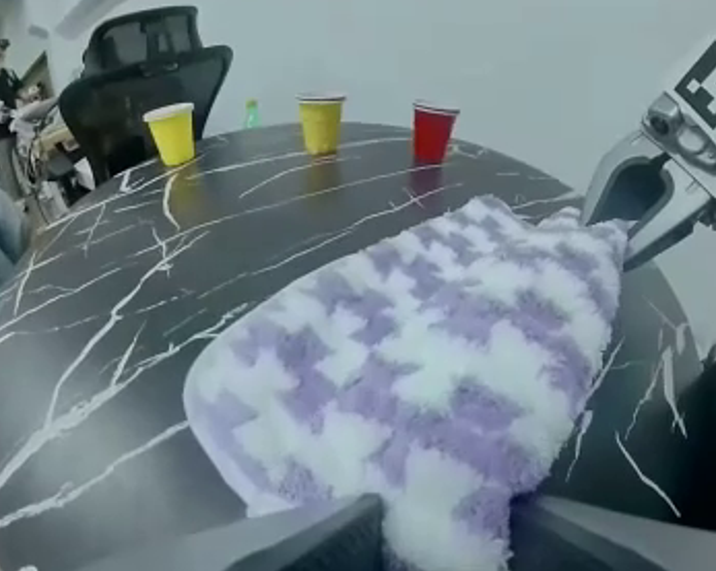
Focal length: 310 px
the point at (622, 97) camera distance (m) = 0.56
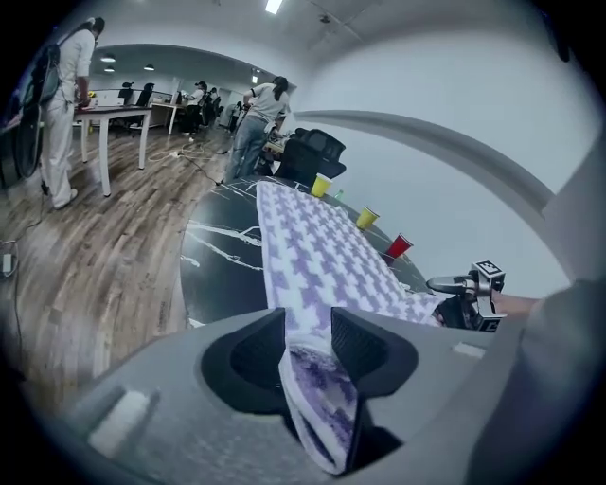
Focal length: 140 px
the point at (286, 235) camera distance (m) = 0.25
